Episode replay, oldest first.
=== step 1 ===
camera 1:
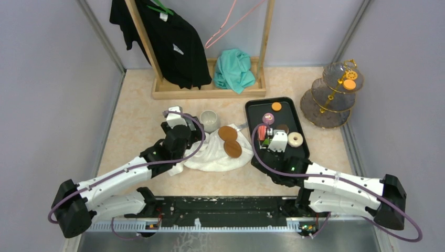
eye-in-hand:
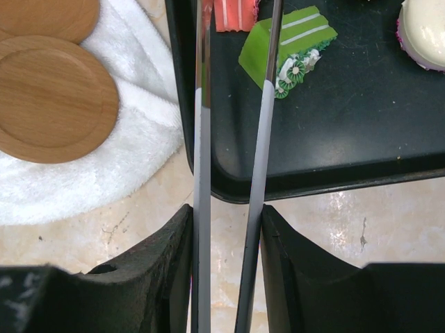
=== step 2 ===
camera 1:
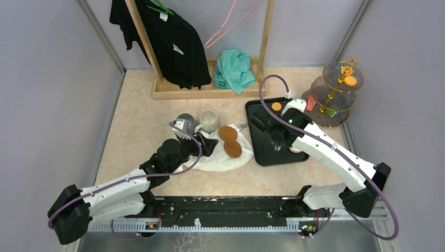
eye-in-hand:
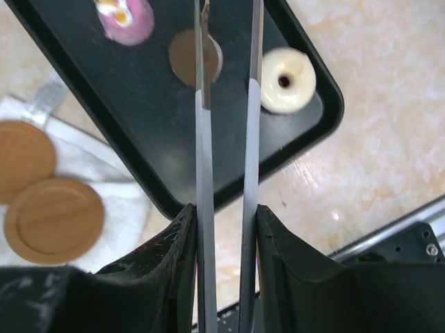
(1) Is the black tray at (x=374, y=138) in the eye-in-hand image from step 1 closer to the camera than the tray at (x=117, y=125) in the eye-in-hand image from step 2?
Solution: Yes.
